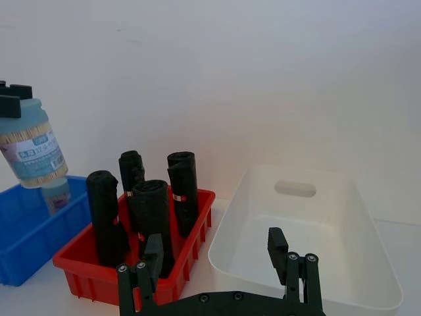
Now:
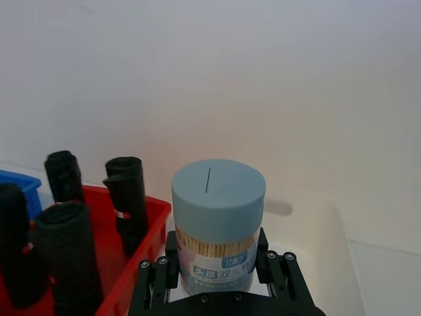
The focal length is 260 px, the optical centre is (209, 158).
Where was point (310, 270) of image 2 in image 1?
[335, 240]
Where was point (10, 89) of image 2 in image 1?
[73, 112]
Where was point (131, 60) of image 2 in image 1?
[175, 80]
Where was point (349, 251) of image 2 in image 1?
[365, 208]
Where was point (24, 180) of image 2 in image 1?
hidden
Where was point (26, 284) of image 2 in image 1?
[113, 251]
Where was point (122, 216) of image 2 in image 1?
[180, 199]
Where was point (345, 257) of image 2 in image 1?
[363, 214]
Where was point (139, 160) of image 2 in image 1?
[192, 153]
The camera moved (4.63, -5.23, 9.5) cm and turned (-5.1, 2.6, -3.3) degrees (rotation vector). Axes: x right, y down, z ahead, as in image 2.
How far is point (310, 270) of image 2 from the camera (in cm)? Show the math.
Match in image 1: (335, 240)
Lens distortion: small
Without the rotation = (335, 240) rotated by (5.1, -2.6, 3.3) degrees = (314, 220)
Disparity in y = 220 − 270 = -50 px
Pixels from centre = 220 − 158 = 62 px
Depth = (focal length × move down − pixels from centre × move ahead) / disparity = (260 × (-5.23) − 62 × 9.5) / (-50) = (-1359.8 − 589) / (-50) = -1948.8 / (-50) = 39.0 cm
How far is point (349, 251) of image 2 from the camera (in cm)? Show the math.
Match in image 1: (365, 208)
Lens distortion: small
Without the rotation = (365, 208) rotated by (5.1, -2.6, 3.3) degrees = (345, 192)
Disparity in y = 192 − 251 = -59 px
Pixels from centre = 192 − 158 = 34 px
Depth = (focal length × move down − pixels from centre × move ahead) / disparity = (260 × (-5.23) − 34 × 9.5) / (-59) = (-1359.8 − 323) / (-59) = -1682.8 / (-59) = 28.5 cm
